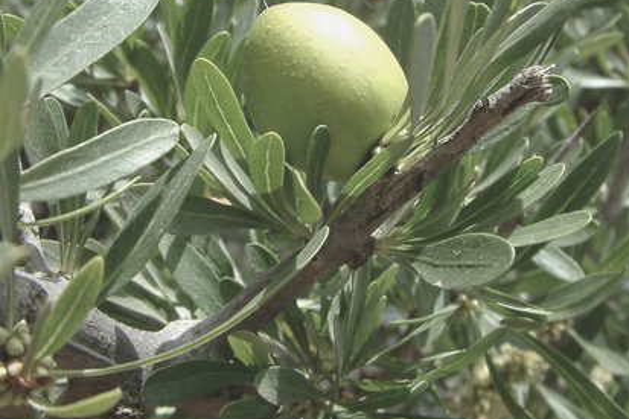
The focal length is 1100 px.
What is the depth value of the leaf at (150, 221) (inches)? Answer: 6.4 in
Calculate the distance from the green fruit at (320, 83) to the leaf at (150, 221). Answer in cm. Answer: 3.3 cm
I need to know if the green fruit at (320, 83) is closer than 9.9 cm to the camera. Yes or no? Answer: no
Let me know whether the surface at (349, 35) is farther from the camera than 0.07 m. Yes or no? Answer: yes
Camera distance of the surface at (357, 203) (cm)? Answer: 17.7 cm
